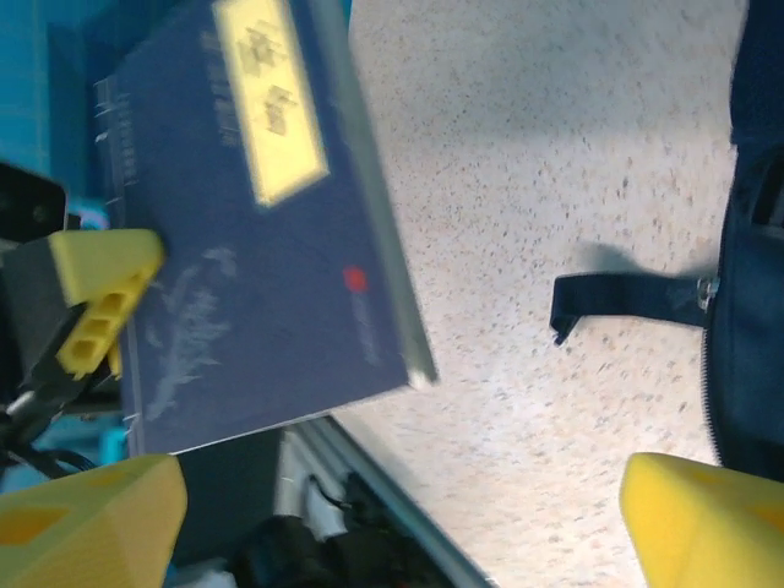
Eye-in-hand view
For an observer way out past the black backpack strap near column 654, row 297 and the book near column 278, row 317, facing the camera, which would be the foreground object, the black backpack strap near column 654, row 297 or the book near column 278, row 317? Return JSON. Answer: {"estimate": "the black backpack strap"}
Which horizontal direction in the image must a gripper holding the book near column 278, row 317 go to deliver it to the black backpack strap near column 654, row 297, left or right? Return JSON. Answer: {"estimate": "right"}
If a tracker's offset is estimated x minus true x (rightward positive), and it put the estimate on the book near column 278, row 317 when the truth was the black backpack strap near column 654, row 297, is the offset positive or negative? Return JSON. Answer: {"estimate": "negative"}
